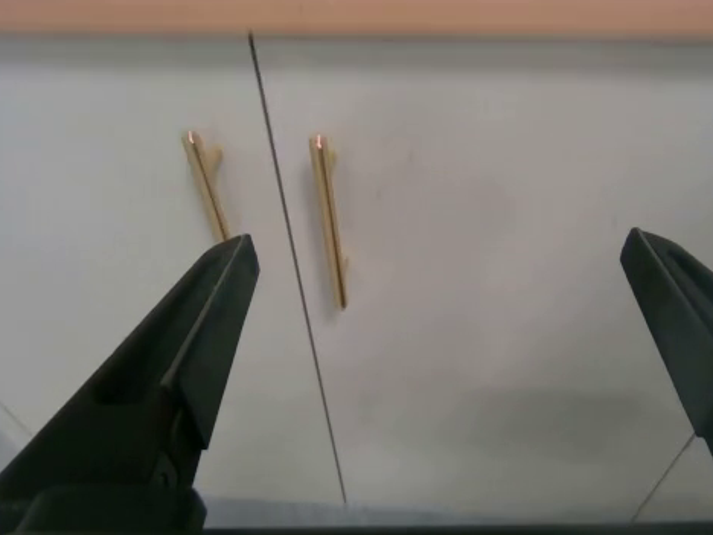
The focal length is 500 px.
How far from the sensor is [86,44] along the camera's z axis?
30.1cm

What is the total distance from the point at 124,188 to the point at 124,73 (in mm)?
93

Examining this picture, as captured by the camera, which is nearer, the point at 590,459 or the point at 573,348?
the point at 573,348

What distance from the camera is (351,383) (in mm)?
515

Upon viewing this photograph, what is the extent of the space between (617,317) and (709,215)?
112 millimetres

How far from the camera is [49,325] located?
1.694 feet

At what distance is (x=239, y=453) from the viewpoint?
2.165ft

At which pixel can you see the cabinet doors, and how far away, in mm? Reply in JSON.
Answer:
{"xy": [328, 218], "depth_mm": 346}

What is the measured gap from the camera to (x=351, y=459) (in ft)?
2.101

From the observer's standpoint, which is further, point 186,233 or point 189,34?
point 186,233

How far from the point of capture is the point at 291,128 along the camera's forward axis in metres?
0.322

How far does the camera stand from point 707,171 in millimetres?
294

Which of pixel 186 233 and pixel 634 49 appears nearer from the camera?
pixel 634 49

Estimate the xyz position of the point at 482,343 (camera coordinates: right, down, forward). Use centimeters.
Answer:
(11.3, 6.9, 44.1)

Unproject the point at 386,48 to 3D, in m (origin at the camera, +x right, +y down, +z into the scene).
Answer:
(0.017, -0.121, 0.276)

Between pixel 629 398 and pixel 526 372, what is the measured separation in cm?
11.0

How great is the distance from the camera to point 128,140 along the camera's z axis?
0.347m

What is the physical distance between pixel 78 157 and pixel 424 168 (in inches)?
9.43
